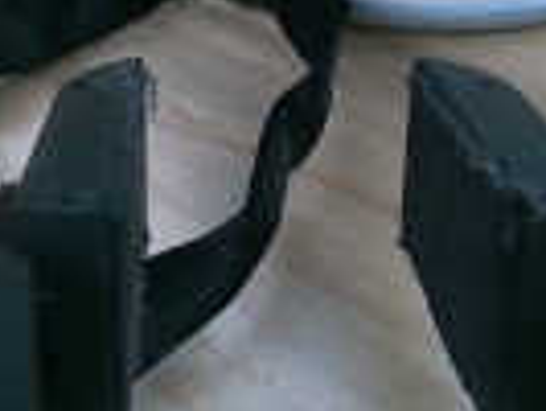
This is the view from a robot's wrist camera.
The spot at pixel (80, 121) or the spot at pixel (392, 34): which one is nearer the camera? The spot at pixel (80, 121)
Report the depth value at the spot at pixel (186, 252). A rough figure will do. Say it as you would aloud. One hundred twenty-four millimetres
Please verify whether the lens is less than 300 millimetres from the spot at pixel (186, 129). Yes
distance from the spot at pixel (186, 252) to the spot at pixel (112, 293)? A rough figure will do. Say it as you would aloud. Fifty-two millimetres
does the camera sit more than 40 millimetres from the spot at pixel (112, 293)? Yes
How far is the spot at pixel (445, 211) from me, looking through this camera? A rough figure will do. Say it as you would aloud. Eighty-eight millimetres
